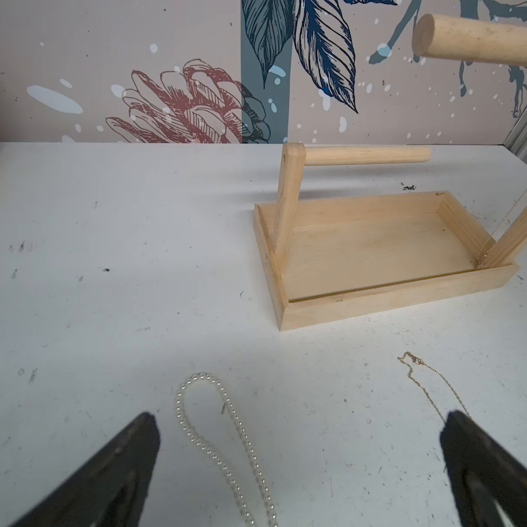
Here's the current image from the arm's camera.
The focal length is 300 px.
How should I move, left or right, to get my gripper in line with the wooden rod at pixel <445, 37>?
My answer: right.
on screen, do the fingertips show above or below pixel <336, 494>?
In the picture, the fingertips are above pixel <336, 494>.
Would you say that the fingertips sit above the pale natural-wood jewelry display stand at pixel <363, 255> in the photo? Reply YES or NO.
NO.
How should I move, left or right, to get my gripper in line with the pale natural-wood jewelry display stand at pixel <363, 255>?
My answer: right.
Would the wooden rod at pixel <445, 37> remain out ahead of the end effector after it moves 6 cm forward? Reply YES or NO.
YES
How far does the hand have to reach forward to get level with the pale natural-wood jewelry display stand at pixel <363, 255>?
It's 285 mm.
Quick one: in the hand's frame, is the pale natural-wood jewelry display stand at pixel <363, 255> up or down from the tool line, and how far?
It's 85 mm down.
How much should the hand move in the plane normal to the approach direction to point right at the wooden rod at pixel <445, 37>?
Go 77 mm right and 114 mm up.
